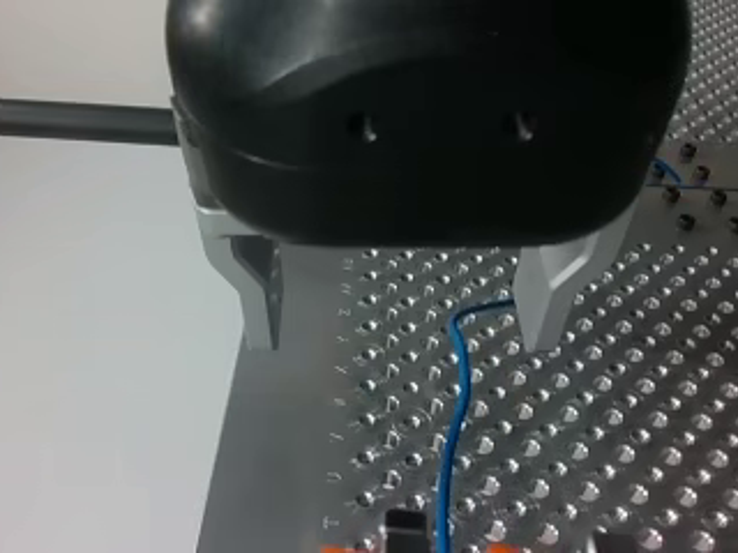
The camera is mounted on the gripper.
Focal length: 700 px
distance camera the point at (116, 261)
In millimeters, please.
391 millimeters
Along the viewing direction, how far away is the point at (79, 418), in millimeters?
305 millimeters
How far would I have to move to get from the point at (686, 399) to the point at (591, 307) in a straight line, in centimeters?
6.8 centimeters
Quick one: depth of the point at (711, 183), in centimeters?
47.8 centimeters
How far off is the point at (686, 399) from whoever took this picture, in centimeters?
32.8 centimeters
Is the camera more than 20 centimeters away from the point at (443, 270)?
yes
